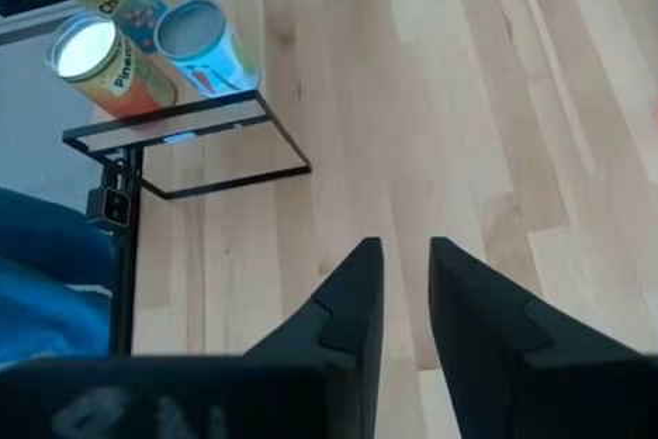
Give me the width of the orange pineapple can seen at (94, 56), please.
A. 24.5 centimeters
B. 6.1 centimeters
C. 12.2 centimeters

B.

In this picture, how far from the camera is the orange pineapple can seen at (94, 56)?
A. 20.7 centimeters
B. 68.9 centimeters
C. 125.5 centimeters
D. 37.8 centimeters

D.

